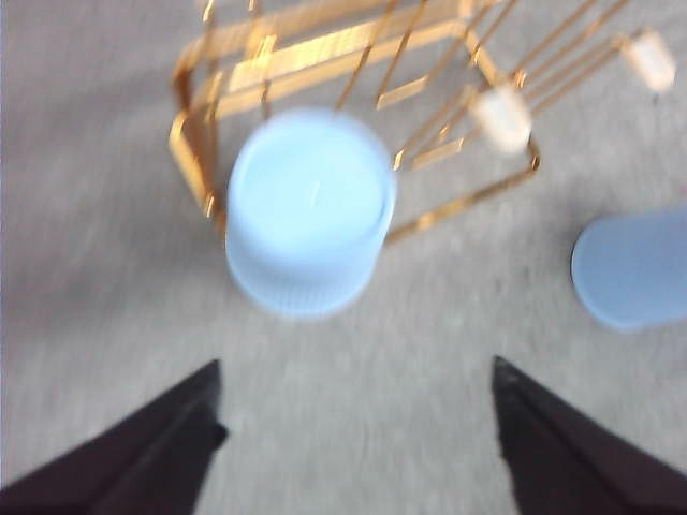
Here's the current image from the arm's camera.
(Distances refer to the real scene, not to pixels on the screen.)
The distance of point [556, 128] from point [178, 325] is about 30.1 cm.
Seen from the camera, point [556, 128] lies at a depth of 36.9 cm.
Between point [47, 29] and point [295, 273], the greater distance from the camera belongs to point [47, 29].
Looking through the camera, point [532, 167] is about 35.8 cm away.
